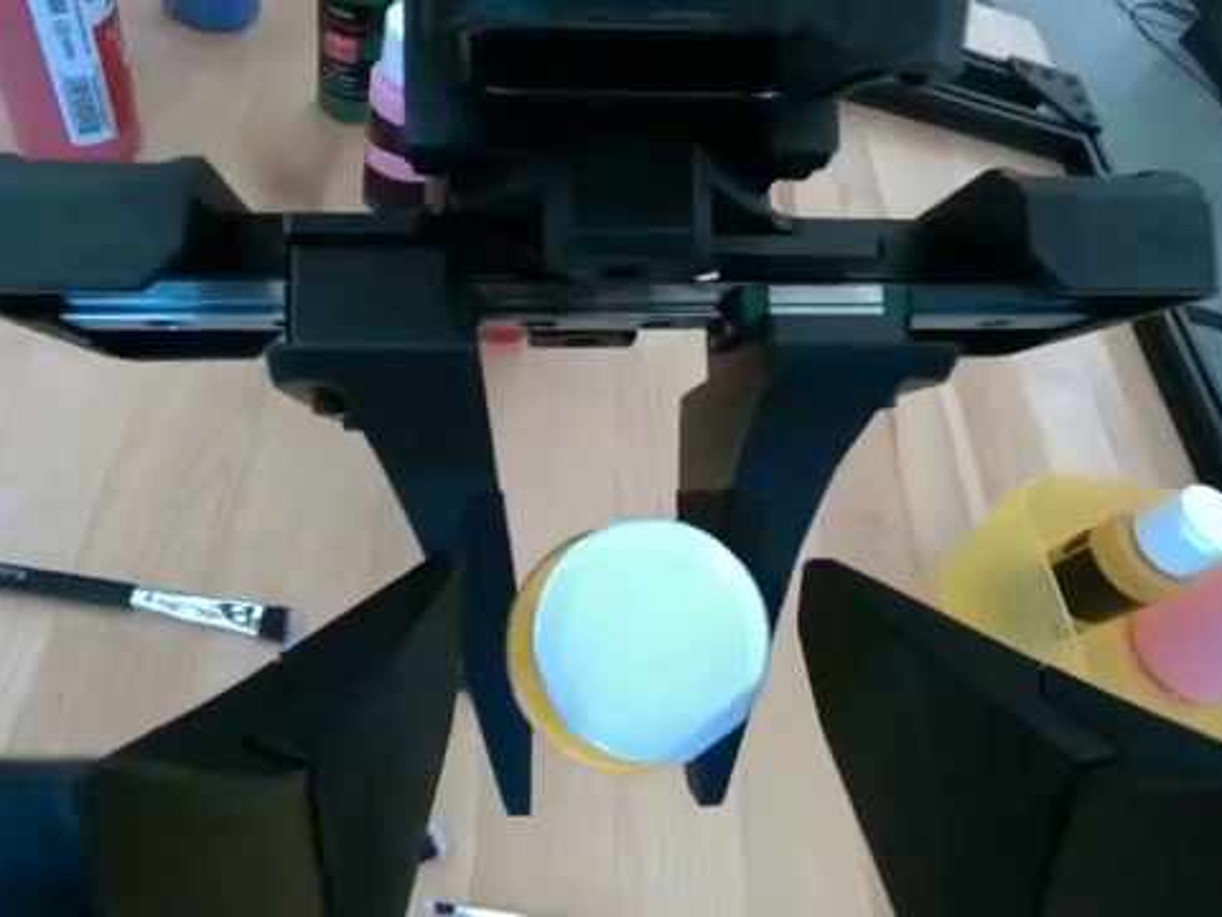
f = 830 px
Question: If you crop this photo from the bottom edge upward, is the tall pink bottle at (49, 39) the last of the two to be cut away, compared with the small yellow black-banded bottle at (1123, 561)?
Answer: yes

Question: Would the tall pink bottle at (49, 39) have to move leftward in the picture to reach its centre?
Answer: no

Question: If a scanner read the photo column by column starting from the left, which would it reach first: the white cap at (650, 615) or the tall pink bottle at (49, 39)?
Answer: the tall pink bottle

Question: If the white cap at (650, 615) were moved slightly leftward in the frame, would it get farther from the small yellow black-banded bottle at (1123, 561) in the image?
Answer: yes

Question: Suppose a person claims the white cap at (650, 615) is farther from the lens than the small yellow black-banded bottle at (1123, 561). Is that person right or wrong?
Answer: wrong

